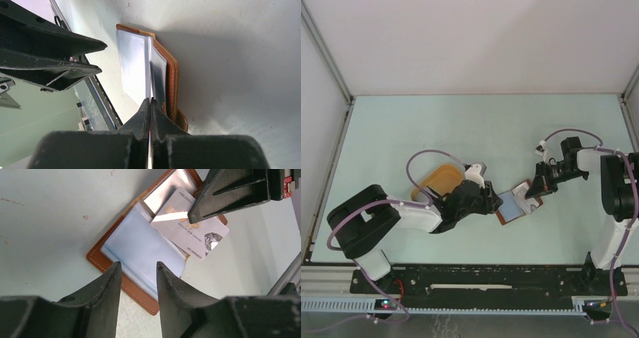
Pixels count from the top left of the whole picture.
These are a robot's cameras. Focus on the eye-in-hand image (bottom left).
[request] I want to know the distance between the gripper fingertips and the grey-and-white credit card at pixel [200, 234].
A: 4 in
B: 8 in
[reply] A
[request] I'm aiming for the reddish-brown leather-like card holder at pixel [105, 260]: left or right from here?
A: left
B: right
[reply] A
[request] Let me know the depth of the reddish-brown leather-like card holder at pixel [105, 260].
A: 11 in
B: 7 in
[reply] B
